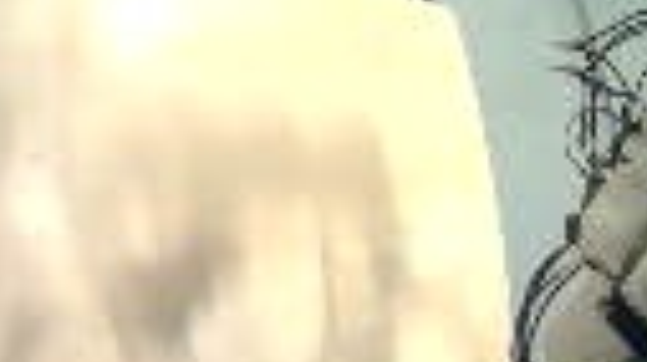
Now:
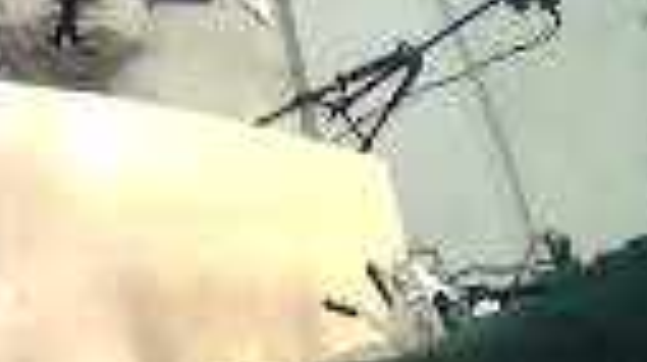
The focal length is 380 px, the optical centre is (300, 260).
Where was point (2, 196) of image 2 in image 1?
[5, 57]
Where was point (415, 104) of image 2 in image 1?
out of view
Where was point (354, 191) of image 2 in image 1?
[419, 42]
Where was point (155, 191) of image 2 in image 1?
[185, 34]
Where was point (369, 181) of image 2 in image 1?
[436, 32]
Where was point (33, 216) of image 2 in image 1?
[42, 74]
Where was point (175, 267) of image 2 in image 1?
[214, 120]
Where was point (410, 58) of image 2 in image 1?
out of view
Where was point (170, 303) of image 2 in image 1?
[210, 161]
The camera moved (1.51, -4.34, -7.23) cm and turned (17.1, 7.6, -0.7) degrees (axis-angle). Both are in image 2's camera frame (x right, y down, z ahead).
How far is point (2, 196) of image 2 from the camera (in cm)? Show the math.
Match in image 1: (5, 57)
Lens distortion: too large to triangulate
Depth by eye ≈ 36.6 cm
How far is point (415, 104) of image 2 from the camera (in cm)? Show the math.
Match in image 1: out of view, so can't triangulate
Depth by eye ≈ 131.2 cm
